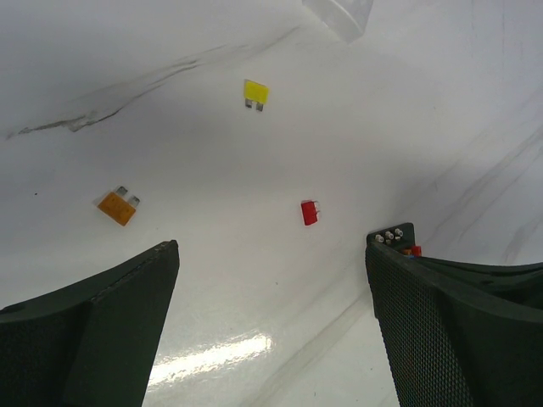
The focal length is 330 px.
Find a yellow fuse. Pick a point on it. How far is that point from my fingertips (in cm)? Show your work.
Where the fingertips would meet: at (257, 245), depth ≈ 15.0 cm
Yellow fuse: at (257, 92), depth ≈ 25.5 cm
Ahead = object depth − fingertip depth = 25.5 − 15.0 = 10.5 cm
Right of the fingertips ≈ -0.5 cm
Down from the fingertips ≈ -10.4 cm
Straight-line distance = √(ahead² + right² + down²) = √(10.5² + (-0.5)² + (-10.4)²) = 14.8 cm
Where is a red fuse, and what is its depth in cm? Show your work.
Location: (310, 211)
Edges: (308, 201), (312, 223)
Span in pixels = √((312 − 308)² + (223 − 201)²) = 22 px
True span ≈ 1.9 cm
Distance from the camera = focal length × true span / span in pixels = 330 × 1.9 / 22 = 28.5 cm
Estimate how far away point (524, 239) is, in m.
0.52
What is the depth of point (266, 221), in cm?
25.9
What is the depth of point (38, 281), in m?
0.18
